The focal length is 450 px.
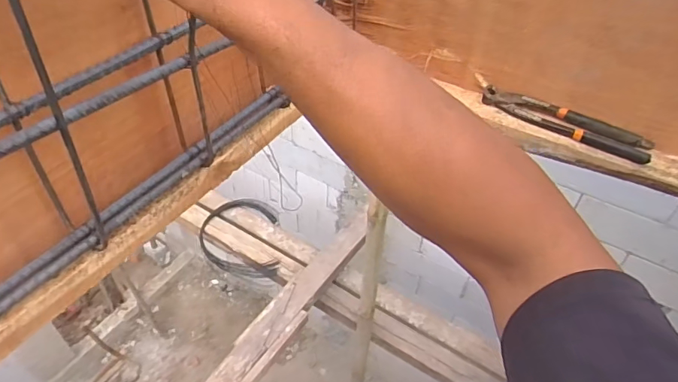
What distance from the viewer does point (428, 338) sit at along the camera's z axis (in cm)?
185.7

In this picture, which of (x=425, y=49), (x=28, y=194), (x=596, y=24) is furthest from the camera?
(x=425, y=49)

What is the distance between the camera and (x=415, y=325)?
1909 millimetres

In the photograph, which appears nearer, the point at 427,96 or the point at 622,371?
the point at 622,371

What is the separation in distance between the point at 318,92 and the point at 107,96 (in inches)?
8.08

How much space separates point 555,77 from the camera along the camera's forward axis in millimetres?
610

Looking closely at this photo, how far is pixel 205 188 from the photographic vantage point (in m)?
0.529

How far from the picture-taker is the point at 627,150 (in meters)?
0.568

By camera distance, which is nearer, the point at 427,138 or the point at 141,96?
the point at 427,138

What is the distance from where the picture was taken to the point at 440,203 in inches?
10.35

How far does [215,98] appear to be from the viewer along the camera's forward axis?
0.584 metres

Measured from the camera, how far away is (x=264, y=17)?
0.249m

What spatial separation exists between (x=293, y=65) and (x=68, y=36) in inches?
9.80

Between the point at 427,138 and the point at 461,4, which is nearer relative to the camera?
the point at 427,138

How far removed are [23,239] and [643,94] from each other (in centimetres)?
70.8

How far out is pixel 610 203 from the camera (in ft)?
7.275

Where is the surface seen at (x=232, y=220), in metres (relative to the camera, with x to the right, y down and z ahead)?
(-0.531, 0.148, 2.272)

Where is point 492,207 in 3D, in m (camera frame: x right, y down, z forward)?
(0.087, 0.010, 0.256)

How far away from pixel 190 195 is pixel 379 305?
1546 mm

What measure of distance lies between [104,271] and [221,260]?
1.828 metres

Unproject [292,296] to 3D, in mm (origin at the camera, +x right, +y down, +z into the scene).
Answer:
(-196, 440, 1895)

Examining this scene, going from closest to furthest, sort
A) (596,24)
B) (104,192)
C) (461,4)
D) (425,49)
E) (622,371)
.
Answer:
(622,371), (104,192), (596,24), (461,4), (425,49)

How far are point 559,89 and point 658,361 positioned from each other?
486 millimetres
